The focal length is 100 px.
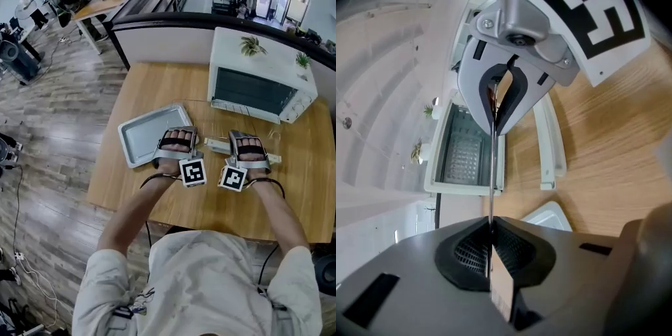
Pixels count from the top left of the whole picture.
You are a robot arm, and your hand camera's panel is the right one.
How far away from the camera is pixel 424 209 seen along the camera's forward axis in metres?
3.228

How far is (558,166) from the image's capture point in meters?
0.174

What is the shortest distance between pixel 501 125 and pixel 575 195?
0.547 feet

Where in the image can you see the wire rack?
(491,167)

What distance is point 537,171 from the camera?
24.1 centimetres

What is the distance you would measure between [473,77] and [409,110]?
532.6 centimetres

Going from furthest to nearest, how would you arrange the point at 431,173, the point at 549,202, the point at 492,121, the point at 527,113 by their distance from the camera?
the point at 527,113 → the point at 431,173 → the point at 549,202 → the point at 492,121

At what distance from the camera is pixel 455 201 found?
18.62 inches

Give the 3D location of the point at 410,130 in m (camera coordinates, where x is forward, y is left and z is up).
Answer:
(3.201, 4.193, 1.772)

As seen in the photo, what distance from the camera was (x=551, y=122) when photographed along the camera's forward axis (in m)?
0.194

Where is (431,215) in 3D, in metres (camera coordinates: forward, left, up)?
(3.319, 3.041, -2.028)

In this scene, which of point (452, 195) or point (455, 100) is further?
point (452, 195)

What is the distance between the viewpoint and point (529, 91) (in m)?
0.087

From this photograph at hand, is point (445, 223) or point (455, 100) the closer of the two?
point (455, 100)

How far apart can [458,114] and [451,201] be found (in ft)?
1.421

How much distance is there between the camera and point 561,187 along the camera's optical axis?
0.181 metres

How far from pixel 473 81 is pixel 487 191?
0.964 feet

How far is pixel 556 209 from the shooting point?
0.163 m
